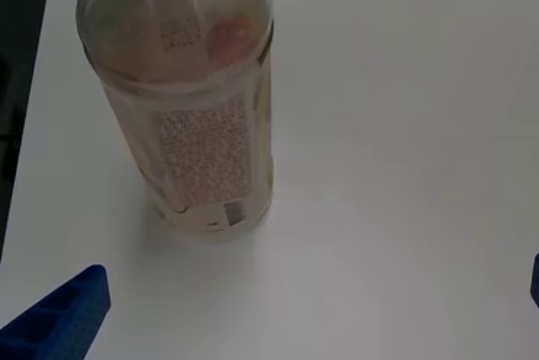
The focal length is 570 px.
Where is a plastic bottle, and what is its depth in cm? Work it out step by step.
Pixel: (181, 38)
Edges: (78, 28), (271, 28)
Size in the image = 271 - 78 = 193 px
Real size ≈ 6.2 cm
Depth = focal length * real size / size in the image = 570 * 6.2 / 193 = 18.3 cm
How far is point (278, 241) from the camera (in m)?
0.298
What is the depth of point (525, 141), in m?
0.350
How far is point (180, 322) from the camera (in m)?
0.270
